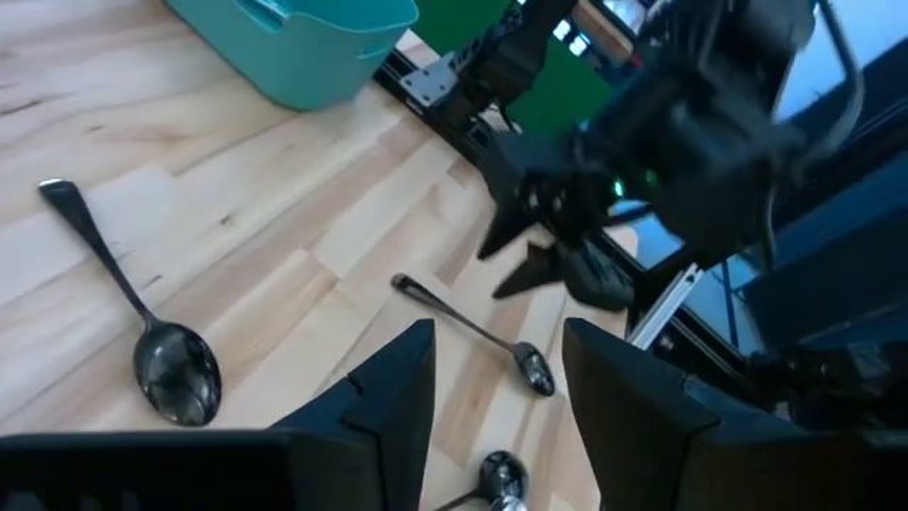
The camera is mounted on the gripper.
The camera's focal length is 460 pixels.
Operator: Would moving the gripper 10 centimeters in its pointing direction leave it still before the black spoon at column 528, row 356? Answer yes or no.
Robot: yes
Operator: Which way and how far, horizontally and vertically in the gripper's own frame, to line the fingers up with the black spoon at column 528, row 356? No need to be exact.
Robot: right: 2 inches / down: 8 inches
